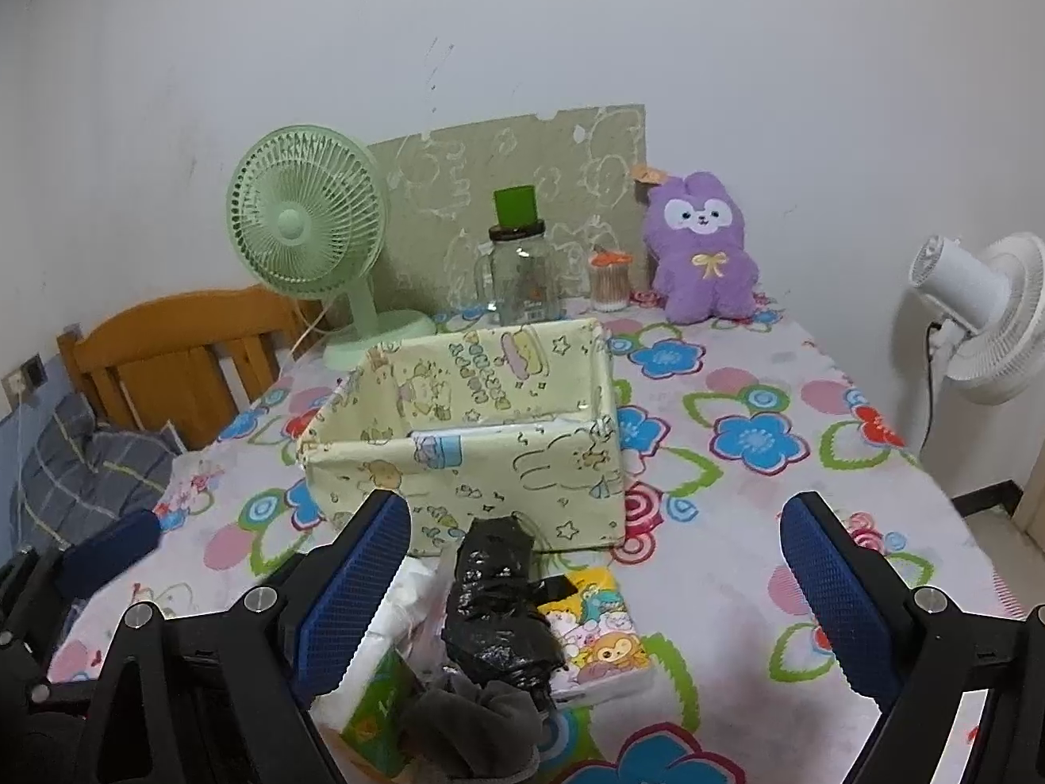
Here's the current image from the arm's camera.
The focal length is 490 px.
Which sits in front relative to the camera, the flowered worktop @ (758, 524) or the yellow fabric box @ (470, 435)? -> the yellow fabric box
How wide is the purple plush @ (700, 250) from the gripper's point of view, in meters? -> 0.131 meters
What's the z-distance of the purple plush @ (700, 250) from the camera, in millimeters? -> 586 millimeters
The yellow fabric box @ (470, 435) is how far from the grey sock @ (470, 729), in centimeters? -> 14.9 centimeters
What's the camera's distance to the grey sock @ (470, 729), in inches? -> 5.6 inches
